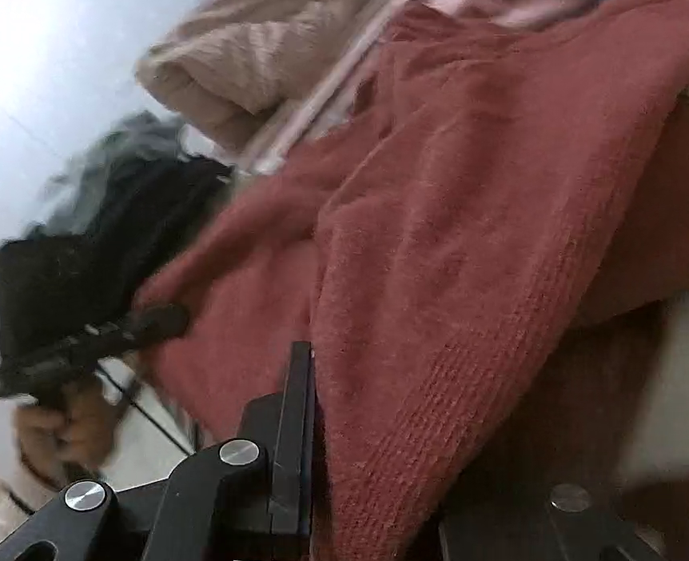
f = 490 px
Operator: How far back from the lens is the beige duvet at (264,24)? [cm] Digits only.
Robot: 87.3
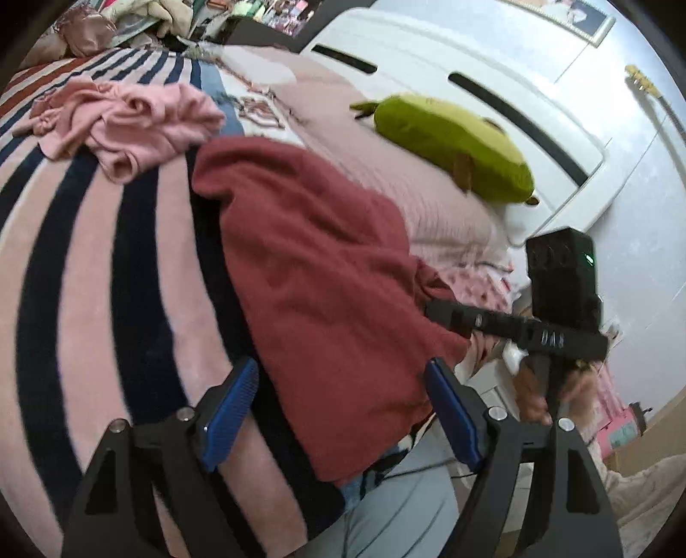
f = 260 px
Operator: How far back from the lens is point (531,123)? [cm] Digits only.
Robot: 48.8
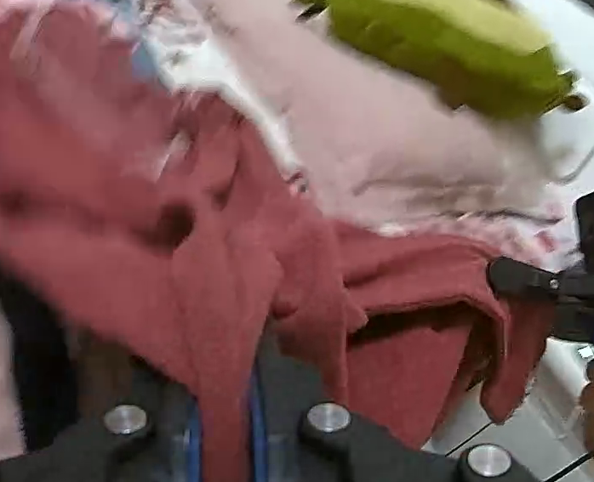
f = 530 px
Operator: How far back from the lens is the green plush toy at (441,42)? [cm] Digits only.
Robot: 64.3
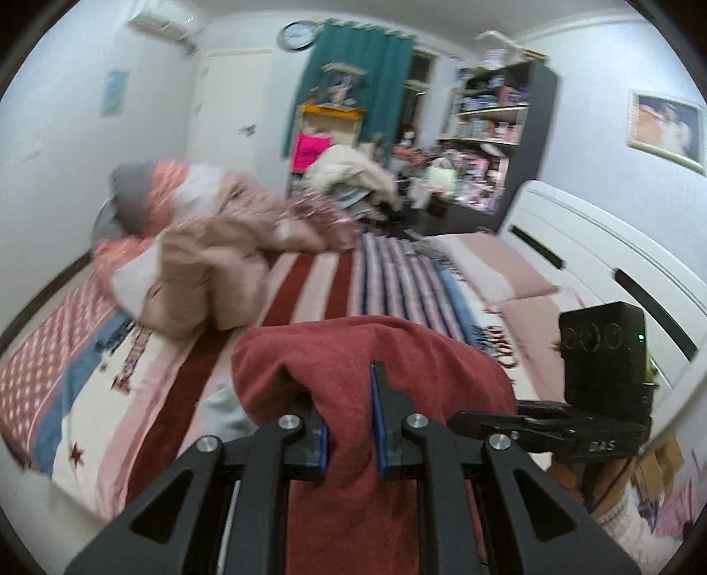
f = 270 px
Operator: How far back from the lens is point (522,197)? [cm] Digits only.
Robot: 144.0
